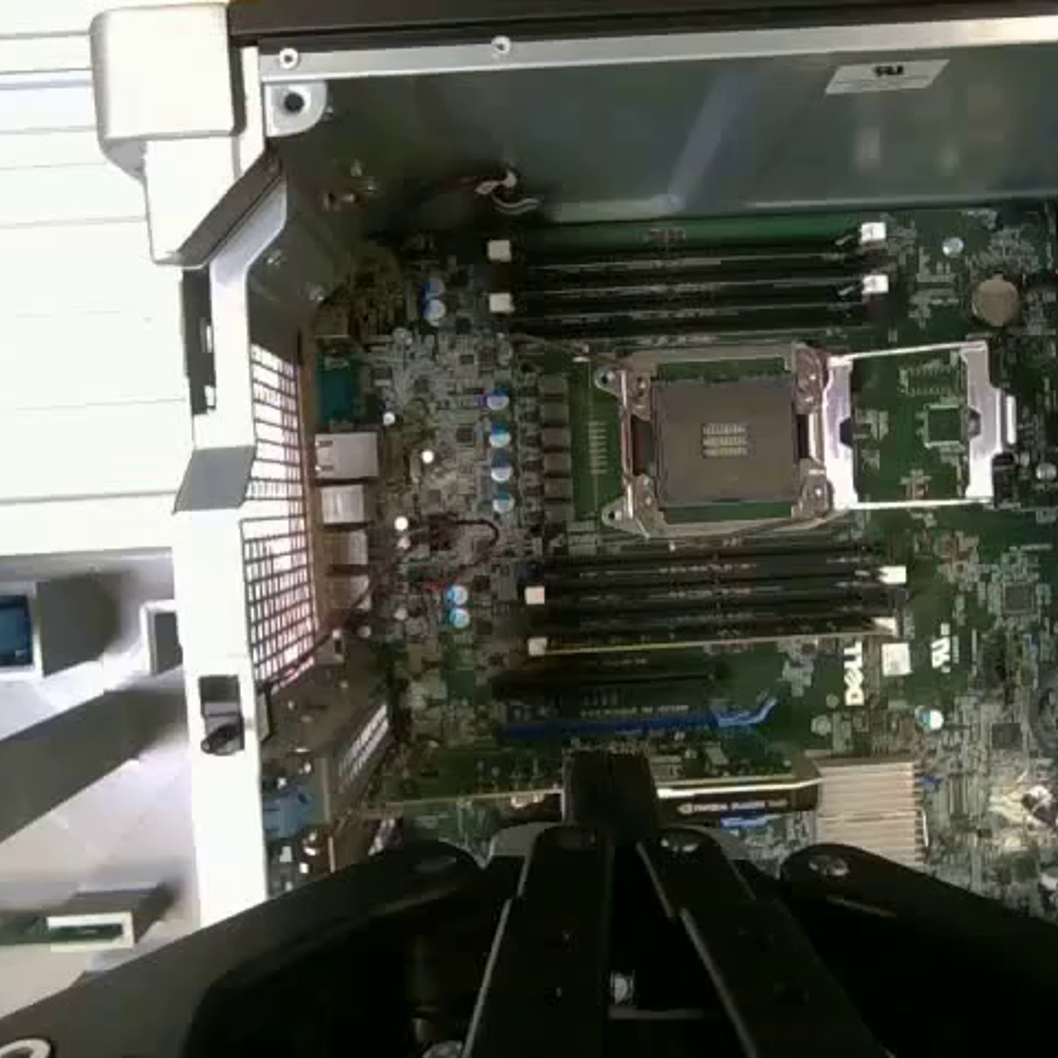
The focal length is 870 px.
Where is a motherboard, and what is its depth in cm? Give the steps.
Location: (693, 494)
Opposite edges: (659, 222), (668, 813)
Span in the image = sqrt((668 - 659)^2 + (813 - 222)^2) = 591 px
Physical span: about 22.8 cm
Distance = focal length * physical span / span in the image = 870 * 22.8 / 591 = 33.6 cm
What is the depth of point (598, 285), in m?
0.351
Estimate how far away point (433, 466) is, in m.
0.354
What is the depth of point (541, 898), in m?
0.098
